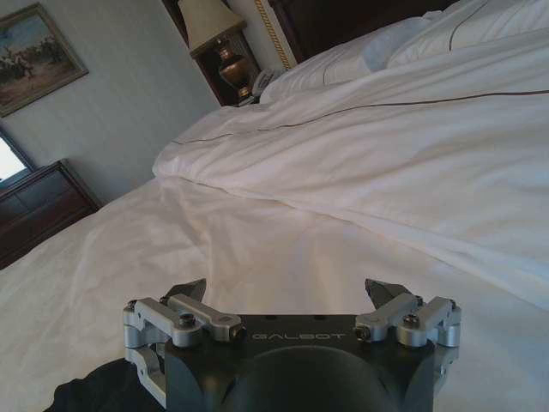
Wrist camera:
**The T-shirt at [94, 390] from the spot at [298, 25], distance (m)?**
1.89m

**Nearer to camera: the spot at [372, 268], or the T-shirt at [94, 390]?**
The spot at [372, 268]

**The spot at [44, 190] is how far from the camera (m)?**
2.61m

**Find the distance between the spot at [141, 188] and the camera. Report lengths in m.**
1.42m

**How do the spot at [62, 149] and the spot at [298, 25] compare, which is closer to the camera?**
The spot at [298, 25]

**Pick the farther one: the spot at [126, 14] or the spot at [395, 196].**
The spot at [126, 14]

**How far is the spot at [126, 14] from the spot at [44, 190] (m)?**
1.76m

